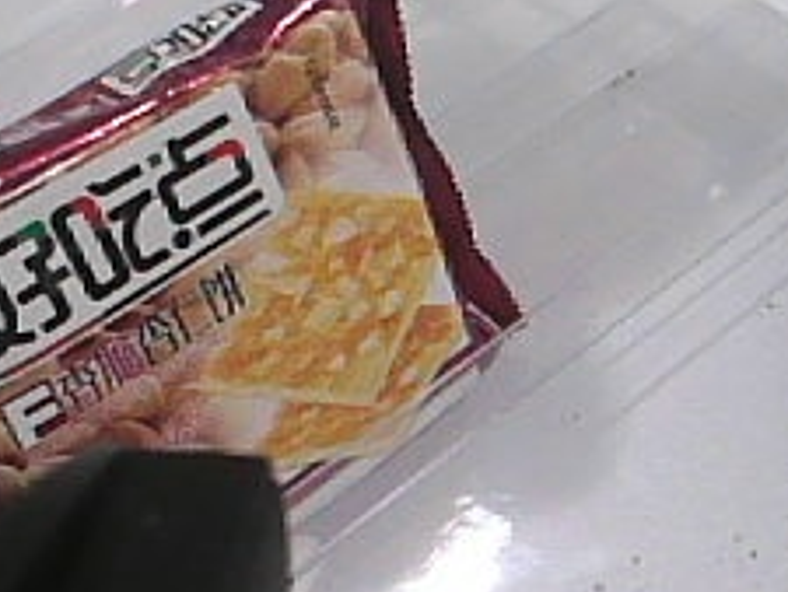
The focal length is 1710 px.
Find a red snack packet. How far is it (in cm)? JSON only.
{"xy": [215, 253], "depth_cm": 39.1}
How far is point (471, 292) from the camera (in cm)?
45.5
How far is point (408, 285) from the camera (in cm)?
43.4
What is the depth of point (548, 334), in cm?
49.2
